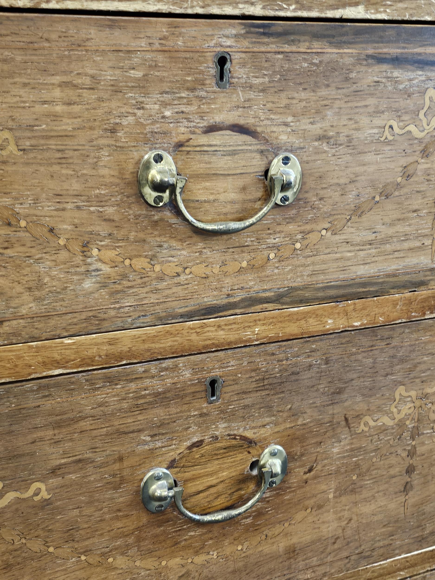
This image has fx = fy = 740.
i need the depth for point column 237, row 37
[mm] 501 millimeters
Estimate the distance between the camera and point column 215, row 207. [mm] 528 millimeters
Tell me the distance from the viewpoint to the keyhole at pixel column 222, row 69. [mm] 505 millimeters
Estimate how far the keyhole at pixel column 222, row 69 lies from the brass hardware at pixel column 173, row 184 in the physical scene. [mm] 87 millimeters
Distance from camera to point column 180, row 465: does it exceed 200 millimeters? yes
Depth reading at the brass hardware at pixel column 173, row 184? [mm] 501 millimeters
need distance point column 180, row 465 to point column 285, row 149
[mm] 251 millimeters
